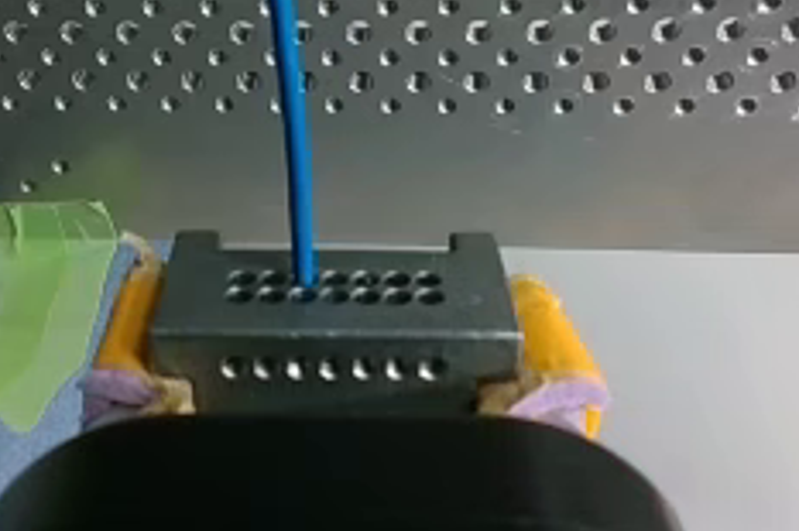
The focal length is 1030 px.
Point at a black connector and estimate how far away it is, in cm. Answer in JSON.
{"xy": [416, 313], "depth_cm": 11.5}
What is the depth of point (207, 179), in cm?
39.7
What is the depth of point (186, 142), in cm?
38.7
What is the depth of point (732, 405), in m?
0.45
